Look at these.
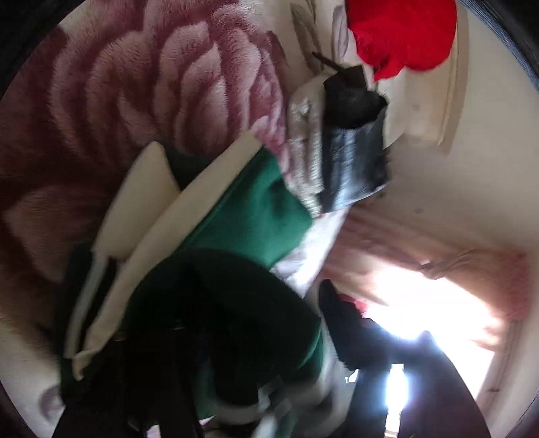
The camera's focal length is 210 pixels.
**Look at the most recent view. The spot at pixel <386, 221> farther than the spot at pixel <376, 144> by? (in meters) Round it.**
From the viewpoint, the spot at pixel <386, 221> is farther than the spot at pixel <376, 144> by approximately 1.3 metres.

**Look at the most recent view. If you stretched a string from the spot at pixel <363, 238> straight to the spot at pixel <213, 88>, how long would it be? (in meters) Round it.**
Measured in 3D, the distance from the spot at pixel <363, 238> to the spot at pixel <213, 88> is 1.7 metres.

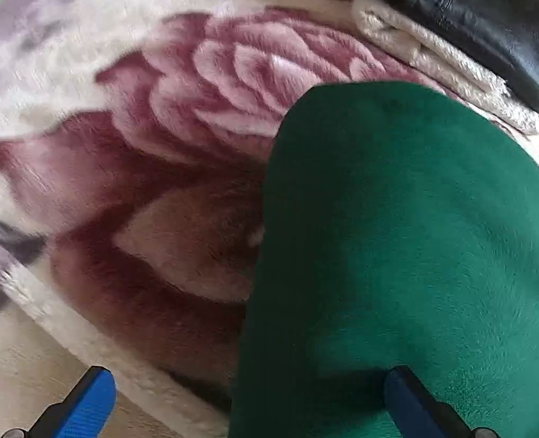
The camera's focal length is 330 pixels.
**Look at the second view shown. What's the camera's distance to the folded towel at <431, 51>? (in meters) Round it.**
The folded towel at <431, 51> lies at roughly 0.3 metres from the camera.

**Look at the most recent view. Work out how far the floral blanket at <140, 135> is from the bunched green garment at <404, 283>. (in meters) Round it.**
A string stretched from the floral blanket at <140, 135> to the bunched green garment at <404, 283> would measure 0.2 metres.

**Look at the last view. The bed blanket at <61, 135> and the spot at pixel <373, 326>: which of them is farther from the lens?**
From the camera's viewpoint, the farther of the bed blanket at <61, 135> and the spot at pixel <373, 326> is the bed blanket at <61, 135>.

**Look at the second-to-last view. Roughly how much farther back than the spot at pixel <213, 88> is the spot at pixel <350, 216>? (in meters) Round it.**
The extra depth of the spot at pixel <350, 216> over the spot at pixel <213, 88> is 1.6 metres.

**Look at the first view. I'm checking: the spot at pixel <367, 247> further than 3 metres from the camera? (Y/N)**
N

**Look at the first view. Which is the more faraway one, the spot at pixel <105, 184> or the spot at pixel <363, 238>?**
Measured from the camera, the farther of the spot at pixel <105, 184> and the spot at pixel <363, 238> is the spot at pixel <363, 238>.

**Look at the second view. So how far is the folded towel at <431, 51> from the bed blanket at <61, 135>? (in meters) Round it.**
The distance from the folded towel at <431, 51> to the bed blanket at <61, 135> is 0.4 metres.

